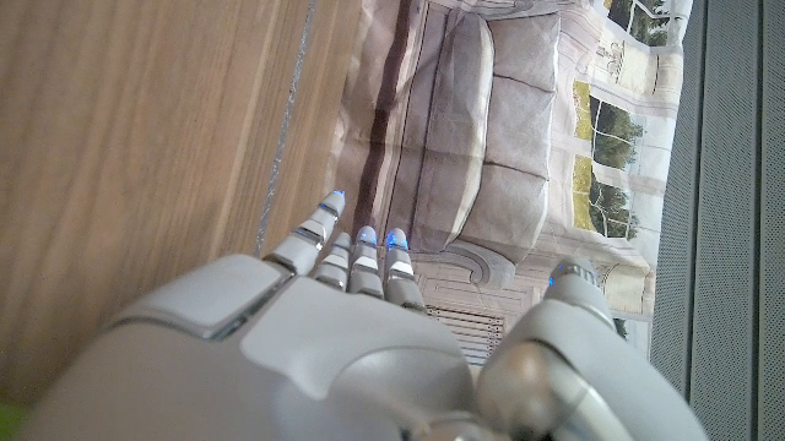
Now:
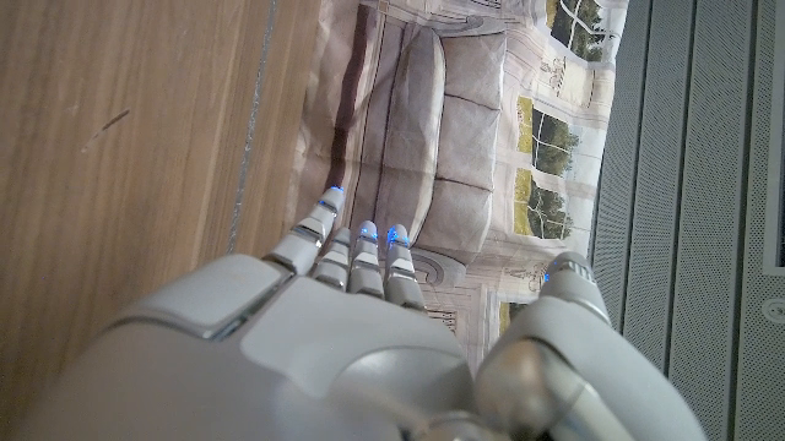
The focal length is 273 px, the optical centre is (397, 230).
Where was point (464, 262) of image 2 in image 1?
[513, 260]
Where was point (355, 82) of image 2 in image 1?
[397, 66]
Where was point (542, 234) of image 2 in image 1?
[605, 232]
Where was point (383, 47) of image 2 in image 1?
[426, 32]
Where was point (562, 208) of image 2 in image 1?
[625, 206]
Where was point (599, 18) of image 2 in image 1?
[661, 1]
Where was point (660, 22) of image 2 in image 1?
[719, 19]
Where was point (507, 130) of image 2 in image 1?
[562, 114]
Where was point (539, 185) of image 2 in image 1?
[597, 179]
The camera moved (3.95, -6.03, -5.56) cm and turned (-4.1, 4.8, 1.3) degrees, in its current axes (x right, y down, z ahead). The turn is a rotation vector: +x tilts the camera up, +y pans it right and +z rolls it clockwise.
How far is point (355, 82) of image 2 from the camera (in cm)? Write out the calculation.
In image 1: (397, 66)
Lens distortion: small, but non-square pixels can throw off triangulation
Depth: about 62.3 cm
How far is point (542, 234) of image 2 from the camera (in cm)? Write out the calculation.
In image 1: (605, 232)
Lens distortion: small
Without the rotation = (605, 232) rotated by (4.1, -4.8, -1.3) degrees = (571, 209)
Disparity in x = 571 - 542 = 29 px
Pixels from centre = 571 - 397 = 174 px
Depth = (focal length * move right - pixels from centre * move ahead) / disparity = (273 * 3.95 - 174 * (-5.56)) / 29 = (1078.35 - (-967.44)) / 29 = 2045.79 / 29 = 70.5 cm
